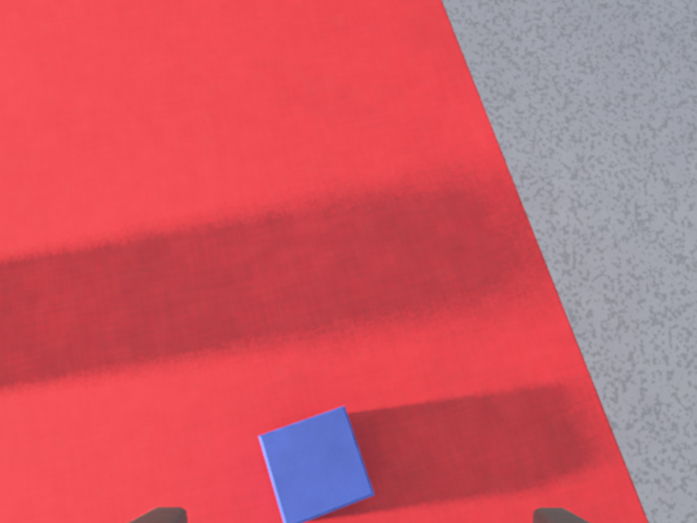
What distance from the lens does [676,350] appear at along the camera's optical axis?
1.227 metres

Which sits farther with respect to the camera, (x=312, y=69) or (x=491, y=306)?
(x=312, y=69)

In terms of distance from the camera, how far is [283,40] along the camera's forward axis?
16.25 inches

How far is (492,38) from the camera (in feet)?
4.725

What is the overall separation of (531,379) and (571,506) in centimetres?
6.7

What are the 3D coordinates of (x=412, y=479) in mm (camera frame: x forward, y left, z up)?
(329, -33, -113)

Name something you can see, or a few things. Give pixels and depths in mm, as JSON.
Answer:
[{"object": "block", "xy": [315, 466], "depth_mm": 288}]

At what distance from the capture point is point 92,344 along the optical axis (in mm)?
339

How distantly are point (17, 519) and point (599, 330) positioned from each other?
3.680 feet

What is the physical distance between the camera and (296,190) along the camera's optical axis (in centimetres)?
37.8

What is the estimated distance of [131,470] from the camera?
320mm

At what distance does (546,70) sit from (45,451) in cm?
136.0

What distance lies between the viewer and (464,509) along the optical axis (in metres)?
0.327

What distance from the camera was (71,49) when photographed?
39.7 centimetres

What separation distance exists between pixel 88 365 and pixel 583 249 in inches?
44.53

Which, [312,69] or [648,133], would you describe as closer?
[312,69]

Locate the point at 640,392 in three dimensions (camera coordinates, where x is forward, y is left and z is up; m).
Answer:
(1.193, -0.553, -0.249)
